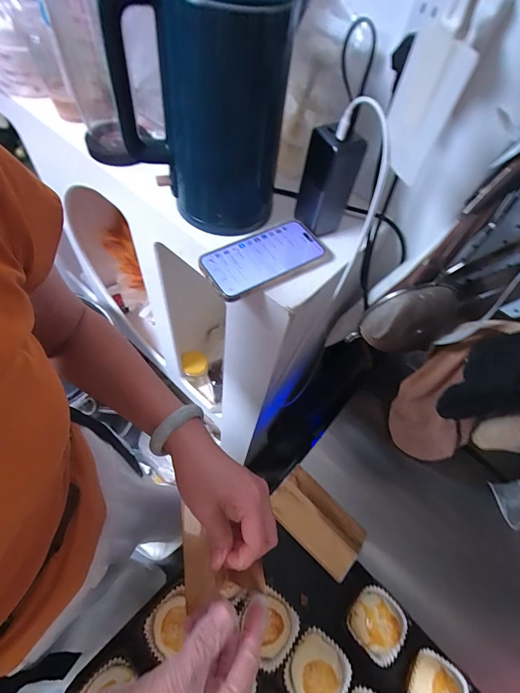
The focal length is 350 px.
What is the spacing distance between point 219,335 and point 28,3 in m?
0.757

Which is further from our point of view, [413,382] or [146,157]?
[413,382]

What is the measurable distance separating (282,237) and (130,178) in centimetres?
24.0

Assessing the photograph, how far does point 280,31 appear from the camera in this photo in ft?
1.016

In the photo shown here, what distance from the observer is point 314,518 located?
503 millimetres

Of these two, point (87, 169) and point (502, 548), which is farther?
point (502, 548)

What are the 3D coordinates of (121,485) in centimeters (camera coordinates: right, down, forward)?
(-19.5, 19.5, 48.9)

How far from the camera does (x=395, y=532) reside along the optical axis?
2.785 ft

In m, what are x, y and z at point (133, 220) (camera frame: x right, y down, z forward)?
(-0.208, -0.208, 0.575)

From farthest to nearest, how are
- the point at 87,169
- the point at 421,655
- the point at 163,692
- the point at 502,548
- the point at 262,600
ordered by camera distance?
the point at 502,548 > the point at 87,169 > the point at 421,655 > the point at 262,600 > the point at 163,692

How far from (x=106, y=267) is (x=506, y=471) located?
3.481ft

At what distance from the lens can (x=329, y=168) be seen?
416 mm

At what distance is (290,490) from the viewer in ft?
1.706

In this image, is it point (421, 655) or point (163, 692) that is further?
point (421, 655)

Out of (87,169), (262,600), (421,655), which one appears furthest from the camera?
(87,169)

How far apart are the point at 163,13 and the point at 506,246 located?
464 millimetres

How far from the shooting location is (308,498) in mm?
519

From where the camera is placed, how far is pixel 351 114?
38.7 centimetres

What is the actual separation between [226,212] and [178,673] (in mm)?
475

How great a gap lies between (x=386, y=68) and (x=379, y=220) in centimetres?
18.3

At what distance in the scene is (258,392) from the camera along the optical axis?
633 millimetres

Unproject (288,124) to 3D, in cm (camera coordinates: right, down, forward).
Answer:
(4.5, -35.0, 54.9)

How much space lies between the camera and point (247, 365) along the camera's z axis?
24.04 inches
